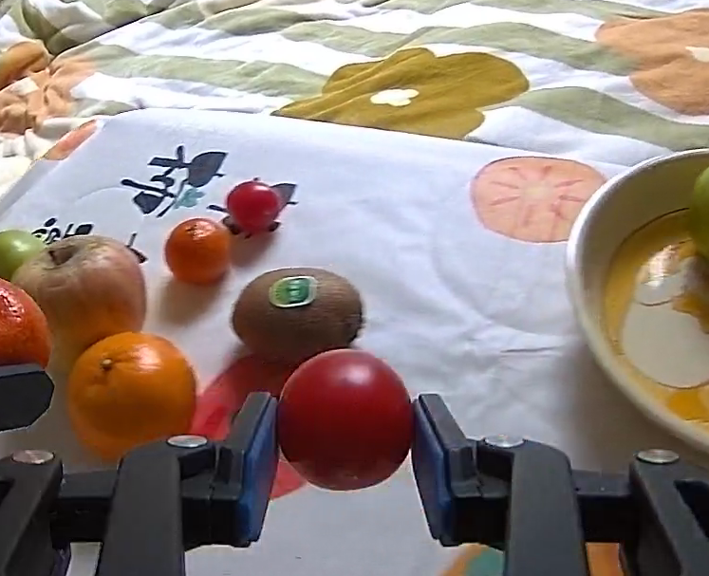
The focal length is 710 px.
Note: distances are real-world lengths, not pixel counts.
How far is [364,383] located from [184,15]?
106.6cm

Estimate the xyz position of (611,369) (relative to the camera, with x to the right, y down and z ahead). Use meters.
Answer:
(0.103, 0.033, 0.270)

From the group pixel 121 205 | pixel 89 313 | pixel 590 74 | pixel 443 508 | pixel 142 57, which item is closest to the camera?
pixel 443 508

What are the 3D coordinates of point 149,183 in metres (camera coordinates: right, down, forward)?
(-0.137, -0.069, 0.456)

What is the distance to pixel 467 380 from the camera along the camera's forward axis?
1.044ft

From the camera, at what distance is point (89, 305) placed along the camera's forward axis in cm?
31.2

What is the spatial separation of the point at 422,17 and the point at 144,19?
0.473 m

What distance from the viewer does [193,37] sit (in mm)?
1015

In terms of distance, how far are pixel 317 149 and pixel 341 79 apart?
0.455 metres

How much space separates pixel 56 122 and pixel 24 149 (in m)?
0.058

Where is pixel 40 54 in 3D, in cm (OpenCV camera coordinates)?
(-51.9, -38.1, 104.2)

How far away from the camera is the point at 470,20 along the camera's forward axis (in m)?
0.902

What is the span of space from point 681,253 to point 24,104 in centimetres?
93.6

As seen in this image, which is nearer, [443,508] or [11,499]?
[11,499]

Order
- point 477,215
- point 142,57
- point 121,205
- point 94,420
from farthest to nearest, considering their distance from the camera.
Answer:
point 142,57
point 121,205
point 477,215
point 94,420

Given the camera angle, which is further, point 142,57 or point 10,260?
point 142,57

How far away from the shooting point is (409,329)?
344 millimetres

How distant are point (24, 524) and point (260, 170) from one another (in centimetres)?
39.1

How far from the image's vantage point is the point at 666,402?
11.23 inches

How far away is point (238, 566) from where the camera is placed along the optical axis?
269mm

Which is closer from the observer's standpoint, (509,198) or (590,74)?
(509,198)

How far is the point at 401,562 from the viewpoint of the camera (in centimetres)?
26.3

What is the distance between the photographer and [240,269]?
1.275 feet
